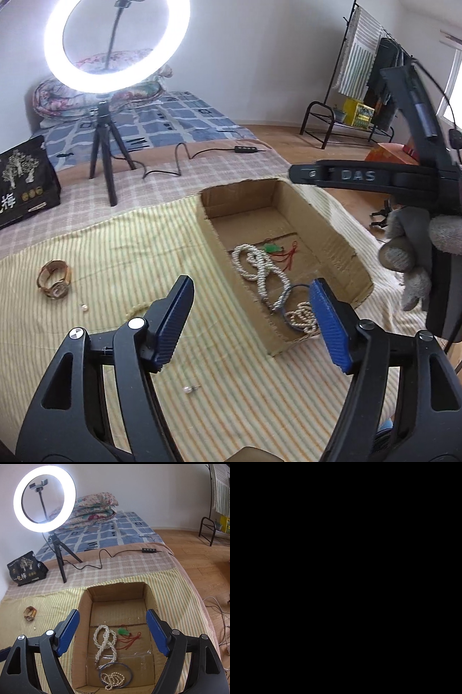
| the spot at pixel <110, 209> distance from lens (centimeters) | 37.2 |
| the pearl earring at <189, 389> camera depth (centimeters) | 18.9 |
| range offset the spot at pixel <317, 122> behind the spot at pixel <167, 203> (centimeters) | 162.9 |
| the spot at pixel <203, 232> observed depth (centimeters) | 34.2 |
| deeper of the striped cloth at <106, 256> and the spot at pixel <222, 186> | spot at pixel <222, 186> |
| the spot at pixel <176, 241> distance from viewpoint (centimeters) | 33.8 |
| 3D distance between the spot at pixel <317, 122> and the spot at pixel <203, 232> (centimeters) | 226.5 |
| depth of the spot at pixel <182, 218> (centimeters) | 37.8 |
